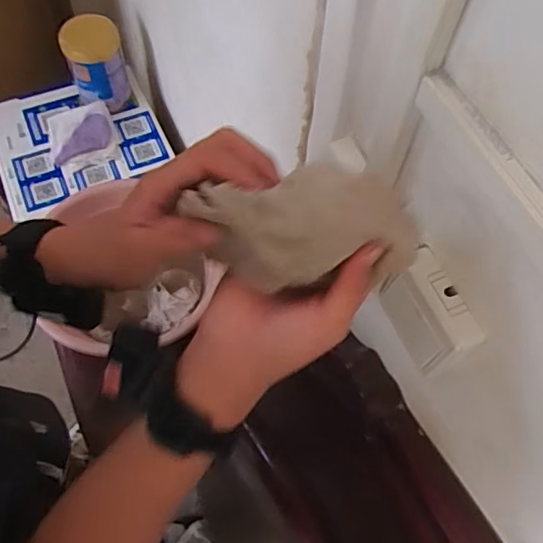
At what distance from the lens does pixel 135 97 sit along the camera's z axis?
1.313m

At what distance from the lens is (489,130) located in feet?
1.012

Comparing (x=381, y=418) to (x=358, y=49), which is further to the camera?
(x=381, y=418)

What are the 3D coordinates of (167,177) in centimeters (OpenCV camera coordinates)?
(-6.6, -6.0, 34.6)

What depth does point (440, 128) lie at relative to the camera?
1.120 ft

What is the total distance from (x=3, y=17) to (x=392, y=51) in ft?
5.645

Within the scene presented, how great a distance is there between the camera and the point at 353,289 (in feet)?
1.070

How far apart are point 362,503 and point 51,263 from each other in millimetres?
514

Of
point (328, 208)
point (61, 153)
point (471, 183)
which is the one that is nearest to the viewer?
point (328, 208)

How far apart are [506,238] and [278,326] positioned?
149 millimetres

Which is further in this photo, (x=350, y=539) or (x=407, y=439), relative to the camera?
(x=350, y=539)

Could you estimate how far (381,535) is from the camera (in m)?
0.681

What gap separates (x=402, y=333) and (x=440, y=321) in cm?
5.6

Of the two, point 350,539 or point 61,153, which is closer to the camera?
point 350,539

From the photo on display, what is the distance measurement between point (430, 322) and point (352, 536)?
1.370 ft

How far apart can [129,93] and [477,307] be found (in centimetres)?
112.9

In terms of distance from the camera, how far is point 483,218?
34.5cm

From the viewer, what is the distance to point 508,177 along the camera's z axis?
0.305 metres

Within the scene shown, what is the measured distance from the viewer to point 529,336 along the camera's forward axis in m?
0.351

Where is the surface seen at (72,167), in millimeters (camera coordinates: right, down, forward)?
(-446, -233, 1218)

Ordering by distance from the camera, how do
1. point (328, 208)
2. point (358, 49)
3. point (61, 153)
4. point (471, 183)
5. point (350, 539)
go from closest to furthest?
point (328, 208)
point (471, 183)
point (358, 49)
point (350, 539)
point (61, 153)

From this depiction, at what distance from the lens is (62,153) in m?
1.223

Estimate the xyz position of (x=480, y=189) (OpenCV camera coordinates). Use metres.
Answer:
(0.128, -0.050, 0.332)
